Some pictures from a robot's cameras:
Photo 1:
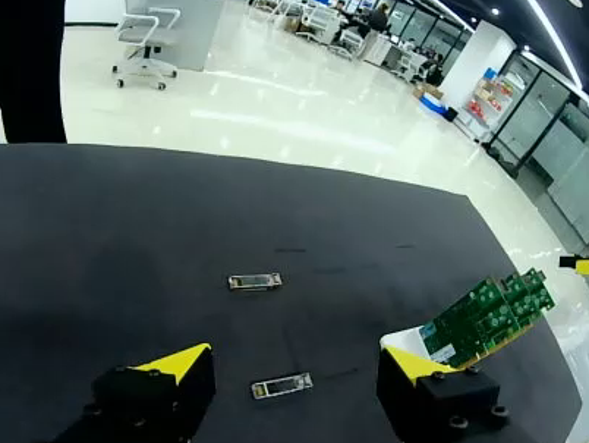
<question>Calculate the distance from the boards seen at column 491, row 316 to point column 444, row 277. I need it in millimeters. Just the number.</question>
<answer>246</answer>
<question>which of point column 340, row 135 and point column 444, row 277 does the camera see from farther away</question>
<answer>point column 340, row 135</answer>
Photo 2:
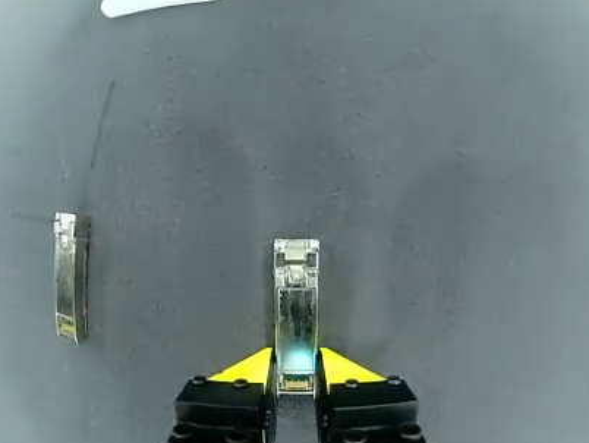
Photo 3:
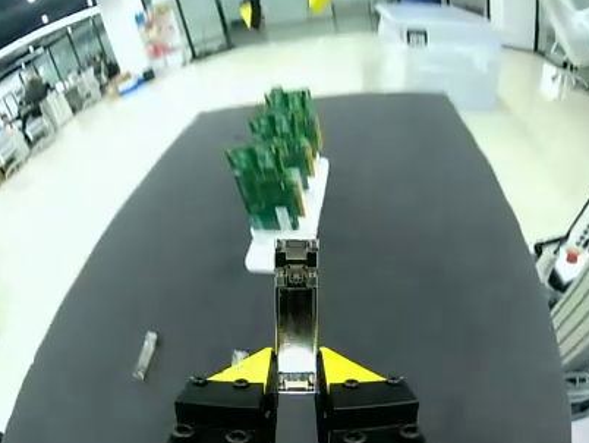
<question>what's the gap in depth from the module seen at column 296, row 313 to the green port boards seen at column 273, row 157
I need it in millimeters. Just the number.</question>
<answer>188</answer>
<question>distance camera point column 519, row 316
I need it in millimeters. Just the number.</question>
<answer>256</answer>
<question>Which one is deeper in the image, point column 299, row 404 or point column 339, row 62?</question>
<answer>point column 339, row 62</answer>
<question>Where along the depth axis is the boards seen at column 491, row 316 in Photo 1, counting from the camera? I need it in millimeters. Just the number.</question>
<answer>248</answer>
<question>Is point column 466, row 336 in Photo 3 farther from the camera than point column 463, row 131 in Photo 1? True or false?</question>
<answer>False.</answer>
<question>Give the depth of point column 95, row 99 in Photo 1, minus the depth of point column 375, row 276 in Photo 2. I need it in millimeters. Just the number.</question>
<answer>1639</answer>
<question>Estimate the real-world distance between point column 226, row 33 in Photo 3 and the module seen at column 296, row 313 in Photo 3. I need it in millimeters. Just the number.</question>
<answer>6200</answer>
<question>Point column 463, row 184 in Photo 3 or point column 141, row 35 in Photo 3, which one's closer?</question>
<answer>point column 463, row 184 in Photo 3</answer>
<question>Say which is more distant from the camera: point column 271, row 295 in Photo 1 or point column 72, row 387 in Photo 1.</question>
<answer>point column 271, row 295 in Photo 1</answer>
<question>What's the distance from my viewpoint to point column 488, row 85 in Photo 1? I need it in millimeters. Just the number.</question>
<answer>4763</answer>
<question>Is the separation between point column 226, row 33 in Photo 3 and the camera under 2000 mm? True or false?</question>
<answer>False.</answer>
